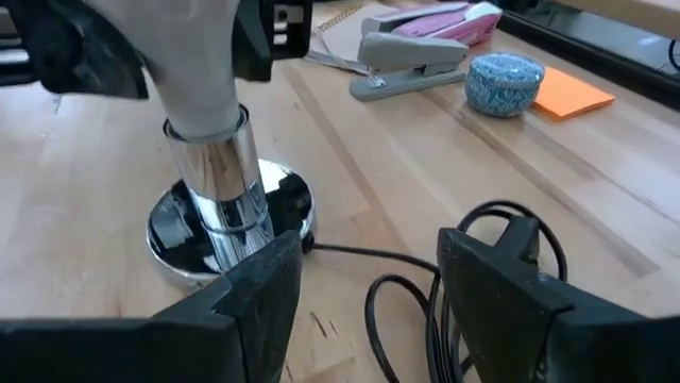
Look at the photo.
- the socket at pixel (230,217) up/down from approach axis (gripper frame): down by 2.1 cm
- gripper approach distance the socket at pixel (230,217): 7.1 cm
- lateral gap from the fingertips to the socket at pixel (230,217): left by 6.8 cm
